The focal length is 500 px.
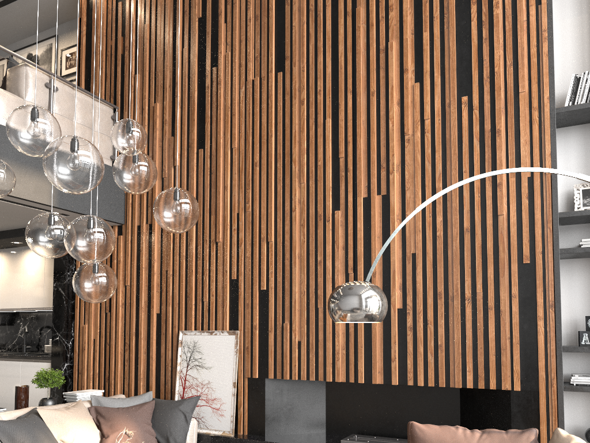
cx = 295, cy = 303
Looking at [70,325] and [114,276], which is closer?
[114,276]

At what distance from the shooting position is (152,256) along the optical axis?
213 inches

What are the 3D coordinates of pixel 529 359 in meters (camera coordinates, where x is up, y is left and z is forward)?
(-0.41, -1.75, 3.77)

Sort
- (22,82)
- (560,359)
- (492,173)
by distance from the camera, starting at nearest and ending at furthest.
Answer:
(492,173)
(560,359)
(22,82)

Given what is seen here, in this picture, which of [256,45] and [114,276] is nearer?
[114,276]

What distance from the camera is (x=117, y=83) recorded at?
5822mm

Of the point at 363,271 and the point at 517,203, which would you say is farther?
the point at 363,271

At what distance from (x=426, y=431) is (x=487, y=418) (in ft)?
4.16

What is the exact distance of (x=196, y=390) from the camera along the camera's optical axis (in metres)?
5.01

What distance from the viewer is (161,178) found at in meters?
5.47

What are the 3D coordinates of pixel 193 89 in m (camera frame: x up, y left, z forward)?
(2.24, 1.06, 5.29)

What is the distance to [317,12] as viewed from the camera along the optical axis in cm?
472

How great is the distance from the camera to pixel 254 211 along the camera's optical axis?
4.88 m

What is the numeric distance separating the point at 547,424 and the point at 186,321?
11.2 feet

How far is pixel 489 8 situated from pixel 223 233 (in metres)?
2.99

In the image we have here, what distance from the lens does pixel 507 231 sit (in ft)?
12.7

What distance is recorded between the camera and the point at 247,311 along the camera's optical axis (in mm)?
4876

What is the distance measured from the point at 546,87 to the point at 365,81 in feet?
4.85

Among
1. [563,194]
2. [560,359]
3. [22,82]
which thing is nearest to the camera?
[560,359]

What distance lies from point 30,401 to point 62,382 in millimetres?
1698

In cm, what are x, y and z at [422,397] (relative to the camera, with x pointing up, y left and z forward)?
(-84, -115, 454)

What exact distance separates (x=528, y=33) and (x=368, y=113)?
1342mm

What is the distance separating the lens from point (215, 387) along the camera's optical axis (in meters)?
4.92
